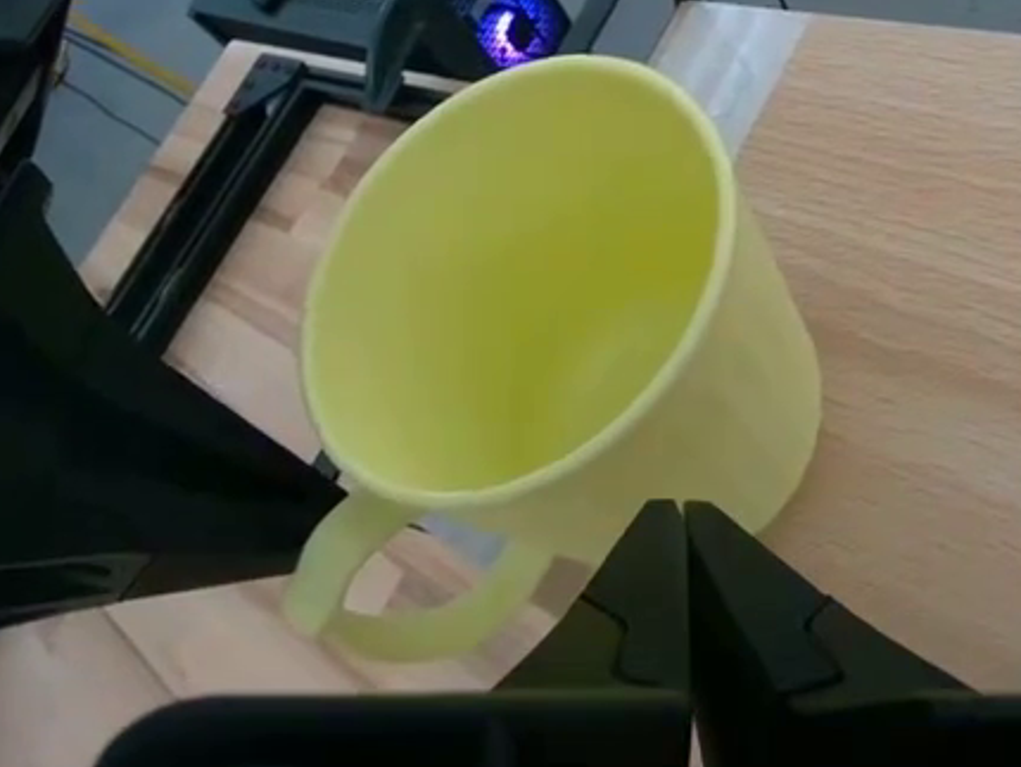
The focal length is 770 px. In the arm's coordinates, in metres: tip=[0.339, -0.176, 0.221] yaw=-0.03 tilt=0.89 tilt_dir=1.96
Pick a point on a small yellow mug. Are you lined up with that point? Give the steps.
Small yellow mug: pixel (554, 357)
Going straight down, the gripper lands at: (823, 621)
Gap right in the image: about -0.055 m
Gap up in the image: about 0.064 m
Image right, in the arm's axes = (cos(yaw), sin(yaw)) = (cos(-0.03), sin(-0.03)) = (1.000, -0.030)
Image up, in the arm's axes = (-sin(yaw), cos(yaw)) = (0.030, 1.000)
Move = gap right * image right + gap up * image up = -0.055 * (1.000, -0.030) + 0.064 * (0.030, 1.000) = (-0.053, 0.066) m
New position = tip + move = (0.339, -0.176) + (-0.053, 0.066) = (0.286, -0.110) m
Length of the move = sqrt((-0.053)^2 + 0.066^2) = 0.085 m
Lined up (within 0.02 m)? 0.085 >= 0.02, so no
